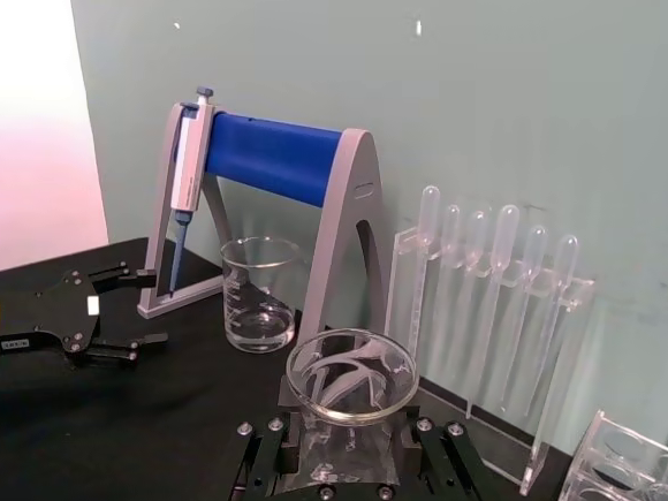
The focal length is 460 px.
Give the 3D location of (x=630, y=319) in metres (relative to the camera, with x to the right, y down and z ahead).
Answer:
(0.234, 0.055, 0.359)

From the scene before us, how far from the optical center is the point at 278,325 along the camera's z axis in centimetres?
54.1

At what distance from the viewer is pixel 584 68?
0.335 metres

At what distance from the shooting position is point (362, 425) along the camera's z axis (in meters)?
0.141

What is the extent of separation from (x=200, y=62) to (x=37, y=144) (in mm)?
496

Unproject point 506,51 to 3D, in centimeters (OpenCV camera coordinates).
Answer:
(14.0, -16.2, 36.8)

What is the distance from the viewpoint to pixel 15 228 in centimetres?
93.7

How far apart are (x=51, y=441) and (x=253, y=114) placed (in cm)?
43.3

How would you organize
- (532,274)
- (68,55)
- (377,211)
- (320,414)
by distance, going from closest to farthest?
(320,414)
(532,274)
(377,211)
(68,55)

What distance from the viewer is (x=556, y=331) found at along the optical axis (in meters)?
0.398

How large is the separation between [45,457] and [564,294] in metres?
0.442

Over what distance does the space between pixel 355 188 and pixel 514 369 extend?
0.232 metres

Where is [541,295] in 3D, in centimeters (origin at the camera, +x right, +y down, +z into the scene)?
(15.3, 3.3, 33.5)

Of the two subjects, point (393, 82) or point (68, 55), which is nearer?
point (393, 82)

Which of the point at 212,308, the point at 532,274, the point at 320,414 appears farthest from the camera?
the point at 212,308

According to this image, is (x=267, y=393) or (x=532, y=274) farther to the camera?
(x=267, y=393)

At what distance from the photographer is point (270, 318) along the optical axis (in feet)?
1.741

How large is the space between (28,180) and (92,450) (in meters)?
0.753

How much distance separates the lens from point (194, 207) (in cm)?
51.0

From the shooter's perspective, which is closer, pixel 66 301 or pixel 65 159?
pixel 66 301

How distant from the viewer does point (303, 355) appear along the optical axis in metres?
0.162

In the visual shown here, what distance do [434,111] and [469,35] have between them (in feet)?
0.229

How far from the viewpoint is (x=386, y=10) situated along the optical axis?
43.2cm
